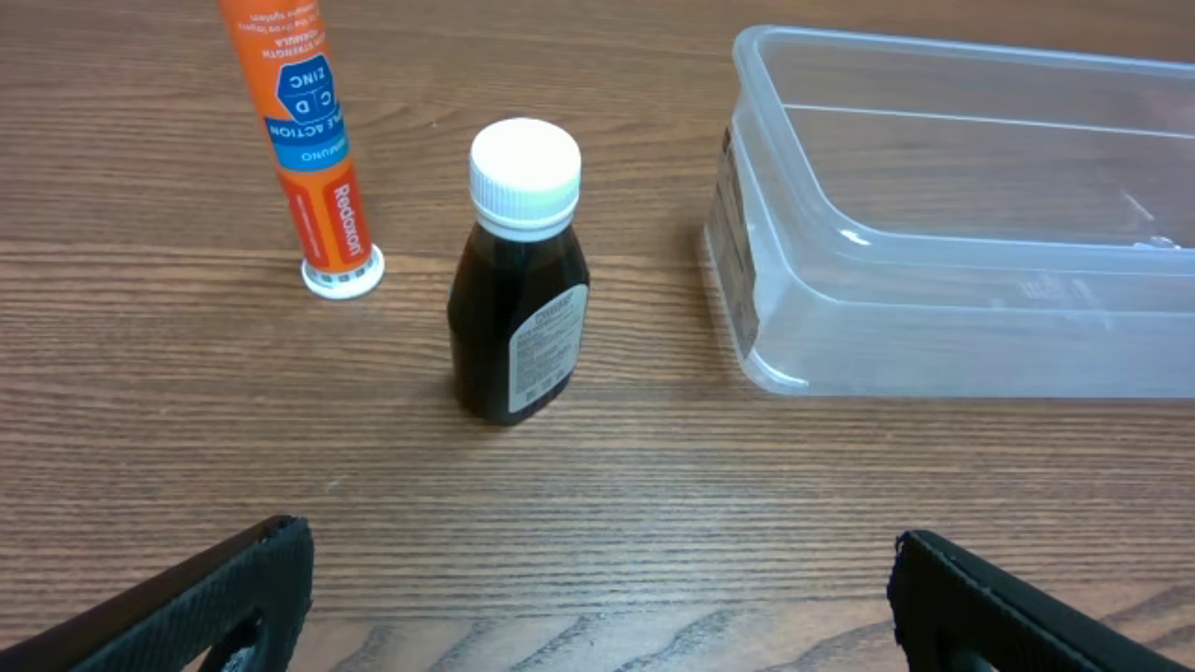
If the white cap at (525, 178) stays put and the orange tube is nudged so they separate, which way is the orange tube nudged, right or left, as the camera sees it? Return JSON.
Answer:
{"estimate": "left"}
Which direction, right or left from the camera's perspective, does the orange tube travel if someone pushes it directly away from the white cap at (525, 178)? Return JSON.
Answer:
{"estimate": "left"}
